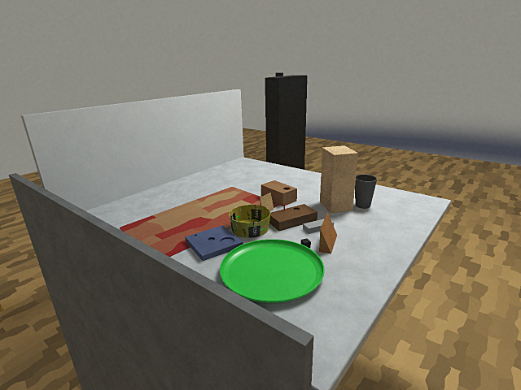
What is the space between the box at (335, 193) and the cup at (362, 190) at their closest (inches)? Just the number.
0.7
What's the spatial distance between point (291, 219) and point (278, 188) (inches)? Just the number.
8.4
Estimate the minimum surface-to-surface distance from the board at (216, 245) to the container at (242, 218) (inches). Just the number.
0.6
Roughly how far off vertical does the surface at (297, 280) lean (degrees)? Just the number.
90
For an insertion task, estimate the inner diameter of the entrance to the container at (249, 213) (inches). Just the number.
5.1
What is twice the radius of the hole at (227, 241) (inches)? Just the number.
1.8
